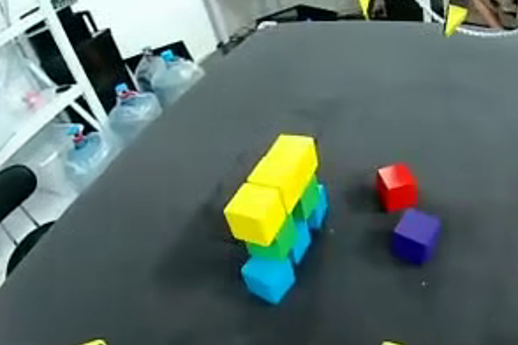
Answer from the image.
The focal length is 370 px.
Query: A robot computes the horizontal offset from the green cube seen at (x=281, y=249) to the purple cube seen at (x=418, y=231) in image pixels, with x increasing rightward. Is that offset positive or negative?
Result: positive
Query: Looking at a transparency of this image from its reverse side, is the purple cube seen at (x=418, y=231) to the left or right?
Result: left
